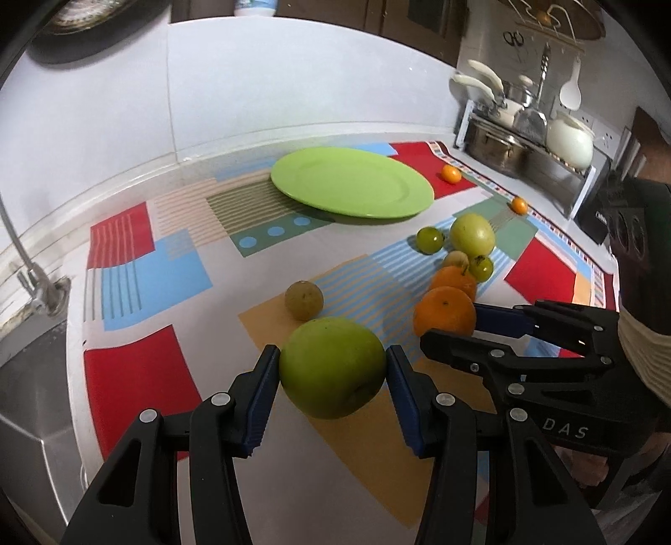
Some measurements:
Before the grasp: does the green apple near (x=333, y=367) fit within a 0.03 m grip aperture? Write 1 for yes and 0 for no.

0

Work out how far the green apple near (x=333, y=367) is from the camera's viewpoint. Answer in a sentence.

Along the camera's viewing axis, the green apple near (x=333, y=367) is 0.095 m out.

